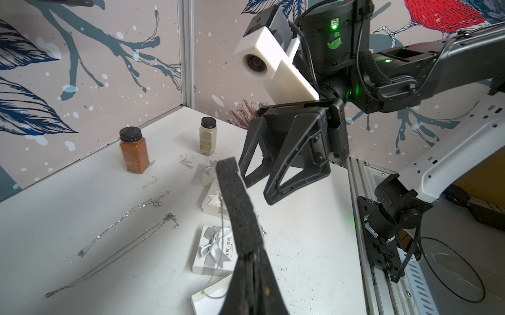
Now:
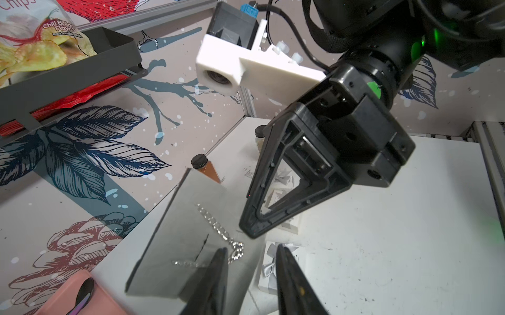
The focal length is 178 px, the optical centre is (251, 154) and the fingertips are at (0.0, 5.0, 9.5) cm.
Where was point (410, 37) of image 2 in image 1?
[346, 87]
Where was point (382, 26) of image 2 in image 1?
[334, 75]
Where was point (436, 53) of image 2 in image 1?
[355, 100]
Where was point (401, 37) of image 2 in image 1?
[342, 85]
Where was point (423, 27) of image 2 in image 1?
[351, 83]
